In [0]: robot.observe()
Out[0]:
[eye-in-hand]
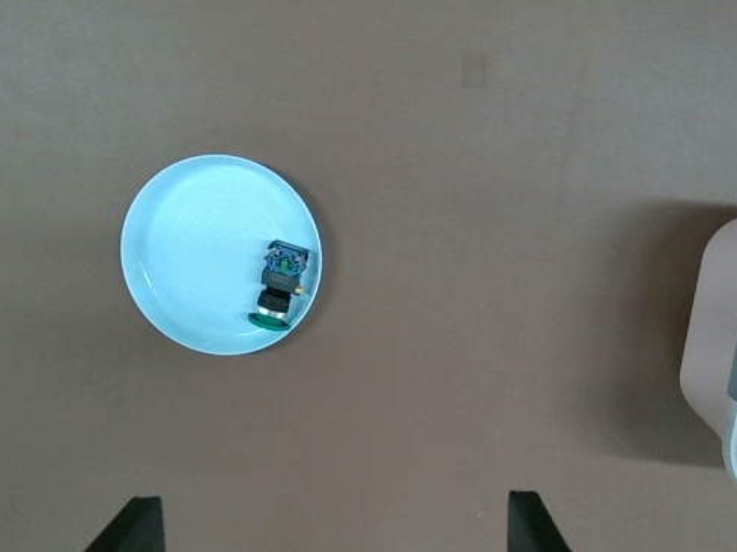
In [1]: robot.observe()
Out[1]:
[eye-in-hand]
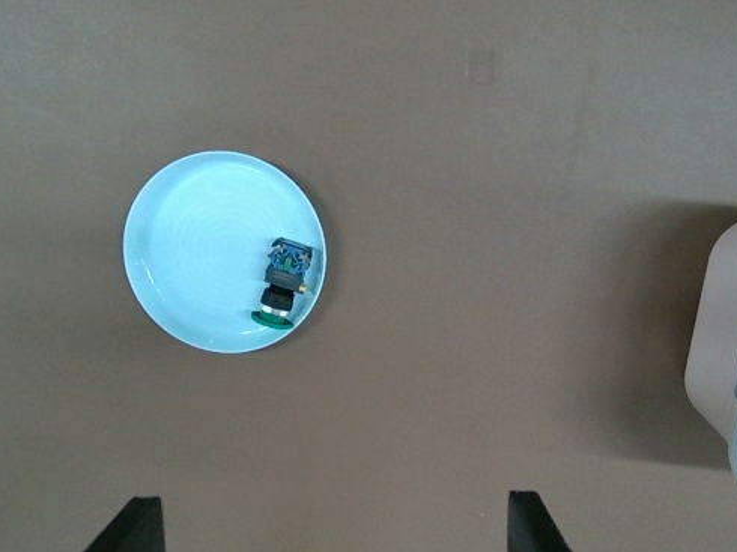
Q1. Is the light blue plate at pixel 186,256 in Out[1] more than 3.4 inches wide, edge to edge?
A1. yep

